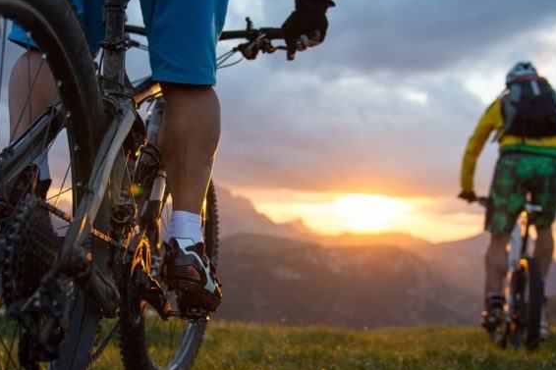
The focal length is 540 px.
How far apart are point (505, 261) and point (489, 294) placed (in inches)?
15.5

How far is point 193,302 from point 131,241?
1.29ft

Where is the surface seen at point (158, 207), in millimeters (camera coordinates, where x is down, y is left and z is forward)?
(106, 559, 2518)

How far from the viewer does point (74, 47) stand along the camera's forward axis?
1762 mm

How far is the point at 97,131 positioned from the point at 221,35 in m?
1.21

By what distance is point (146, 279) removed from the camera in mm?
2206

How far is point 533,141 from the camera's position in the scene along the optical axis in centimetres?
576

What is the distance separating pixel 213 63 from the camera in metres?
2.22

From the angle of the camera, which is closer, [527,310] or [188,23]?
[188,23]

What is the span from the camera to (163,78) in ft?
6.97

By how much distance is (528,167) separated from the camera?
5695 millimetres

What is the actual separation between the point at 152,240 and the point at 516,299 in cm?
428

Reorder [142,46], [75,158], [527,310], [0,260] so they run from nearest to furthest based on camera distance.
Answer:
1. [0,260]
2. [75,158]
3. [142,46]
4. [527,310]

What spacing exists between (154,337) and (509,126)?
4213mm

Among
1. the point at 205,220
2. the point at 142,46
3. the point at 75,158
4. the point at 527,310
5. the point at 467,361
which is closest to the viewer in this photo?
the point at 75,158

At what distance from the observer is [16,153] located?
162cm

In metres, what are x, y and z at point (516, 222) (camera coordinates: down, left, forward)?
(0.40, -2.51, 5.85)

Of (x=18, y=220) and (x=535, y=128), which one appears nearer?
(x=18, y=220)

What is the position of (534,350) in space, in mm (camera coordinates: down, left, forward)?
(1484, -2287, 4917)

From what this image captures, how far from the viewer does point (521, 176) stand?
18.7 ft

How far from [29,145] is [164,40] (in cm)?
69

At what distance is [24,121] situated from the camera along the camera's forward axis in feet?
6.43
